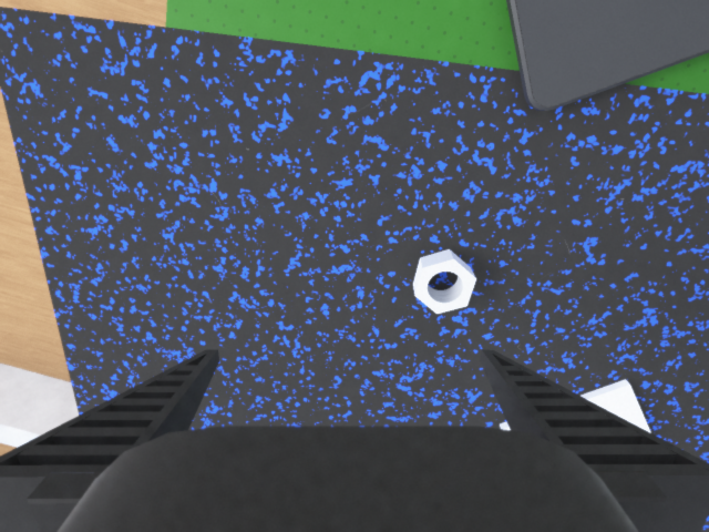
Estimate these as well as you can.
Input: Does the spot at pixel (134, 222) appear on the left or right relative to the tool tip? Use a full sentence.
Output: To reach the spot at pixel (134, 222), the hand has to go left.
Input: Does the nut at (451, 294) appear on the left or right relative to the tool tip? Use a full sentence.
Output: To reach the nut at (451, 294), the hand has to go right.
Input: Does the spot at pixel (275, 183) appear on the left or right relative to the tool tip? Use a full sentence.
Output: To reach the spot at pixel (275, 183), the hand has to go left.
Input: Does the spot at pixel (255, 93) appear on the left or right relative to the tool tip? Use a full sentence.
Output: To reach the spot at pixel (255, 93), the hand has to go left.
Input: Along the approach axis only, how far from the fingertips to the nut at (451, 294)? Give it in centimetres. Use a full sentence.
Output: Along the gripper's pointing direction, the nut at (451, 294) lies ahead of the fingertips by 10.6 cm.
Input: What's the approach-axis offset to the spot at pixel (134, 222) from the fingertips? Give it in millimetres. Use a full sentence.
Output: Along the gripper's pointing direction, the spot at pixel (134, 222) lies ahead of the fingertips by 132 mm.
